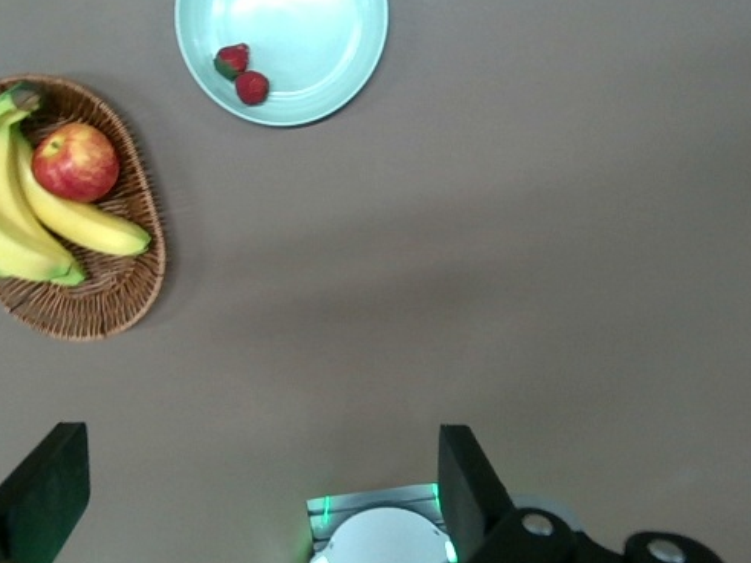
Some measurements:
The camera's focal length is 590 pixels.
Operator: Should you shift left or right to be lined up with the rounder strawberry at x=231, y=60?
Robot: Left.
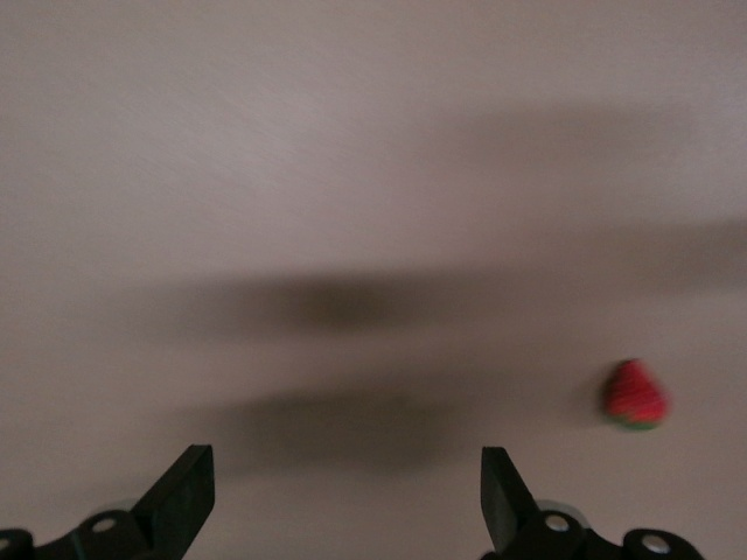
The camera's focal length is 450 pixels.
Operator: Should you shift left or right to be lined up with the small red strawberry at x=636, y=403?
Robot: Right.
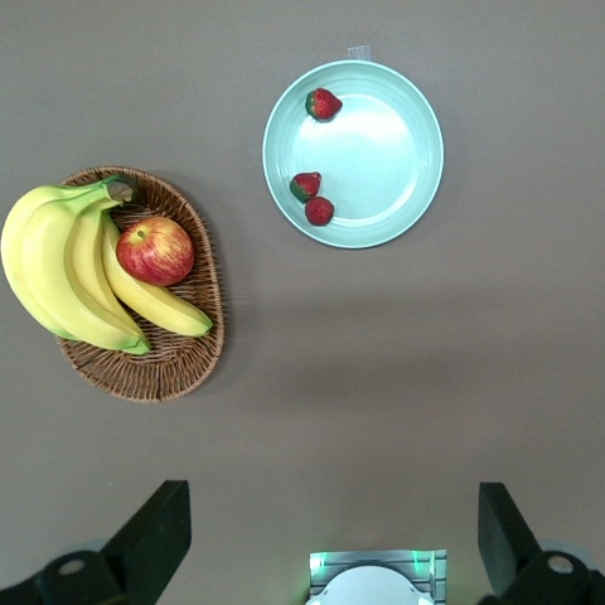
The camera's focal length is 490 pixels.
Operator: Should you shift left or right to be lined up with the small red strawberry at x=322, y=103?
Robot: Left.
